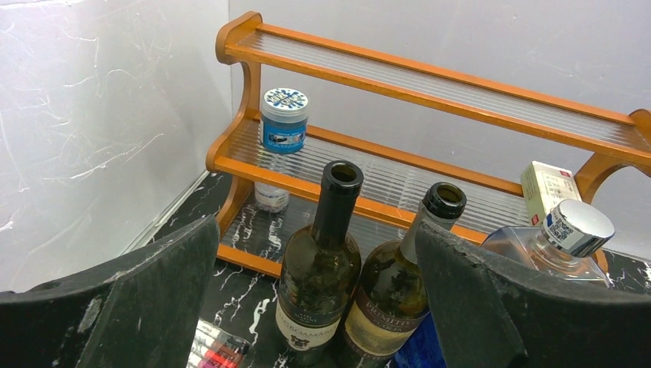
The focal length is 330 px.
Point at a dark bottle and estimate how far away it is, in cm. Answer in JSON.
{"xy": [322, 260], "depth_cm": 28.0}
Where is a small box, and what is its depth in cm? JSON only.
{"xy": [548, 182], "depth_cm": 43.9}
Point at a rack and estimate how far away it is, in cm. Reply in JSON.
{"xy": [599, 130], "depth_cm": 35.9}
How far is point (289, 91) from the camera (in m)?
0.457
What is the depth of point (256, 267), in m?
0.477
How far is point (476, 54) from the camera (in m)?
0.531
